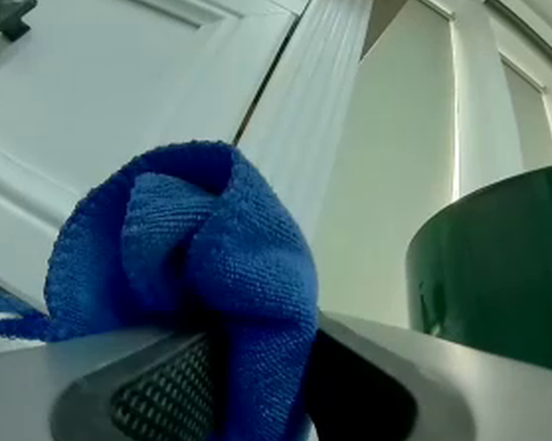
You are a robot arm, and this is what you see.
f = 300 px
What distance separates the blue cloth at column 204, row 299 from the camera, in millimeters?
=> 85 mm
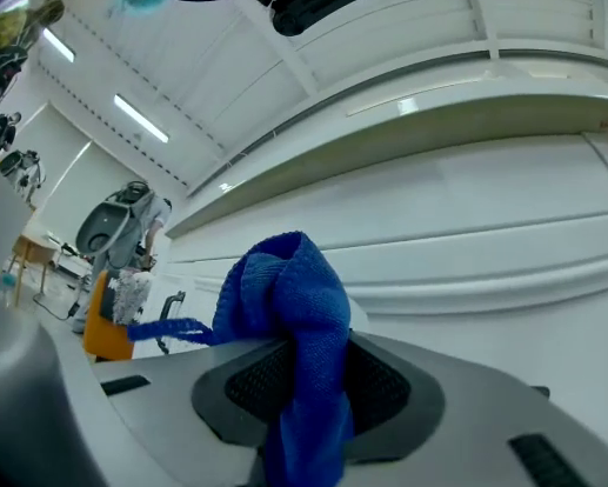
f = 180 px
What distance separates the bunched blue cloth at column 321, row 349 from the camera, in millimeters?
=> 84 mm
